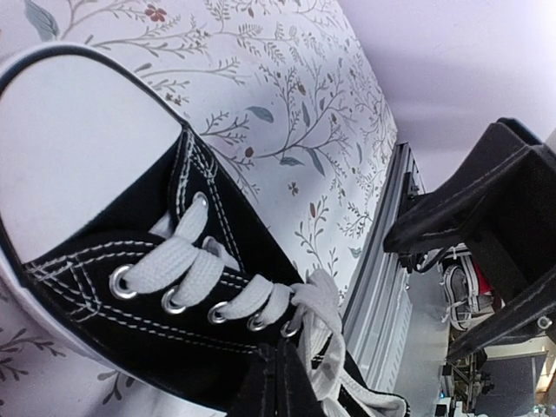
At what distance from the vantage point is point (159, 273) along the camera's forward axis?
0.071m

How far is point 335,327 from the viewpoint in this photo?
9.2 cm

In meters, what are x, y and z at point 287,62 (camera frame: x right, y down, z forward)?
(0.010, -0.123, 0.236)

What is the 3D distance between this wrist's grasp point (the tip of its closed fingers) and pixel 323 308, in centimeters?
2.3

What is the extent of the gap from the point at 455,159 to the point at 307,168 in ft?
1.693

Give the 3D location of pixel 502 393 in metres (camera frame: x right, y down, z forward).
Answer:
(2.433, 2.030, 2.066)

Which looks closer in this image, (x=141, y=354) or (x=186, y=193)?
(x=141, y=354)

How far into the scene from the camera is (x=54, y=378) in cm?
6.9

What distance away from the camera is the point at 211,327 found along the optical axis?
88 millimetres

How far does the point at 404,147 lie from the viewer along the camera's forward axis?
566 mm

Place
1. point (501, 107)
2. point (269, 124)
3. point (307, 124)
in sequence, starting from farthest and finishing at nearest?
point (501, 107) → point (307, 124) → point (269, 124)

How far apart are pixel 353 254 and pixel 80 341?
23.0 centimetres

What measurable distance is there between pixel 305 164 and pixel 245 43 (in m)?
0.102

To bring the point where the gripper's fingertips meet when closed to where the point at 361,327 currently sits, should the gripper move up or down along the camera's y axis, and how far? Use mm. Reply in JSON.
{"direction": "down", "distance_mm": 60}

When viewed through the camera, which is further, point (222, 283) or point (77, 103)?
point (222, 283)

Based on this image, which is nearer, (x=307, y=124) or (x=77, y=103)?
(x=77, y=103)

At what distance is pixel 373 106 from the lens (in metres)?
0.426

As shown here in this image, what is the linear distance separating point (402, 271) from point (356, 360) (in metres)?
0.179

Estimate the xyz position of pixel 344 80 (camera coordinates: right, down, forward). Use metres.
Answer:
(0.087, -0.156, 0.344)

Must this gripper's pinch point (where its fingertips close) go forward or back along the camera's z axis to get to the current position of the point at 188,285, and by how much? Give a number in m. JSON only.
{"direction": "back", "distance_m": 0.017}

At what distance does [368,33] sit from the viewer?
18.97 inches

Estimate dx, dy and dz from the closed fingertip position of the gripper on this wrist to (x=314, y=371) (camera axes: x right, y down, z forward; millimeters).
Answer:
(14, 9, 2)

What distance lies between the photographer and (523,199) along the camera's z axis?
0.106 m

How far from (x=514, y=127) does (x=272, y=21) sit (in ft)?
0.702

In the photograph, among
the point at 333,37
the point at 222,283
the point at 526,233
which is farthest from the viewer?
the point at 333,37

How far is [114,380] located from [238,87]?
0.561ft

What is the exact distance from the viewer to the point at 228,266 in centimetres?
9.6
